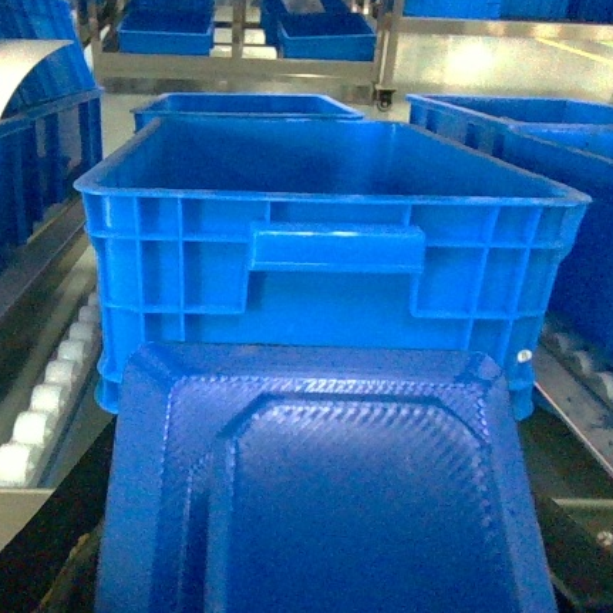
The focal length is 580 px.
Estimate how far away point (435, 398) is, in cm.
6.5
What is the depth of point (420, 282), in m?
0.363
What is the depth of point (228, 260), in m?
0.356
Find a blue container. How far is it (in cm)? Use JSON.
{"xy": [282, 232], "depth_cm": 33.4}
